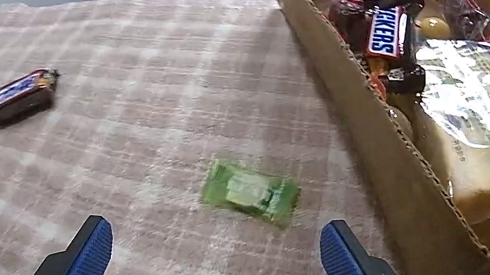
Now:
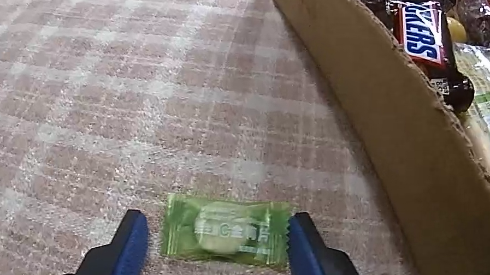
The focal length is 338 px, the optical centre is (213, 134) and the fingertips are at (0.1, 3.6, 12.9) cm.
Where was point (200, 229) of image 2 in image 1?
[230, 186]
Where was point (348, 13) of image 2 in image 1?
[321, 29]
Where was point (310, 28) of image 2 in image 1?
[306, 40]
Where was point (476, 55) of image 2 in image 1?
[444, 47]
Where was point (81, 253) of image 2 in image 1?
[130, 207]
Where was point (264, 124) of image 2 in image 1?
[268, 114]
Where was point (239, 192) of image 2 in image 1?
[246, 162]
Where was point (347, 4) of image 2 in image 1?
[318, 21]
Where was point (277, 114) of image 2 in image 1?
[279, 106]
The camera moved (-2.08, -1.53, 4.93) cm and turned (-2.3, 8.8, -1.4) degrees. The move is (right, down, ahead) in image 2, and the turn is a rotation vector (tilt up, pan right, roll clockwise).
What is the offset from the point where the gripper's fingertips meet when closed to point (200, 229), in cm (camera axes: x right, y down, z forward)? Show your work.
In image 1: (230, 186)
Lens distortion: small
Without the rotation = (230, 186) rotated by (2.3, -8.8, 1.4) degrees = (177, 172)
Shift in y = 172 − 229 = -57 px
Pixels from centre = 172 − 134 = 38 px
Depth = (focal length × move down − pixels from centre × move ahead) / shift = (338 × (-1.53) − 38 × 4.93) / (-57) = (-517.14 − 187.34) / (-57) = -704.48 / (-57) = 12.4 cm
Right of the camera = (x − centre x) × depth / focal length = (200 − 213) × 12.4 / 338 = -0.5 cm
Down from the camera = (y − centre y) × depth / focal length = (229 − 134) × 12.4 / 338 = 3.5 cm
Offset = (right, down, depth) − fingertips = (-0.5, 3.5, 12.4) − (0.1, 3.6, 12.9) = (-0.6, -0.1, -0.5) cm
Between the fingers? yes
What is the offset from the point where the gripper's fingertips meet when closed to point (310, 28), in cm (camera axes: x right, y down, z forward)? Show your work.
In image 1: (306, 40)
Lens distortion: small
Without the rotation = (306, 40) rotated by (2.3, -8.8, 1.4) degrees = (255, 30)
Shift in x = 255 − 310 = -55 px
Pixels from centre = 255 − 213 = 42 px
Depth = (focal length × move right − pixels from centre × move ahead) / shift = (338 × (-2.08) − 42 × 4.93) / (-55) = (-703.04 − 207.06) / (-55) = -910.1 / (-55) = 16.5 cm
Right of the camera ≈ 5.1 cm
Down from the camera ≈ -5.6 cm
Offset = (right, down, depth) − fingertips = (5.1, -5.6, 16.5) − (0.1, 3.6, 12.9) = (5.0, -9.2, 3.6) cm
Between the fingers? no
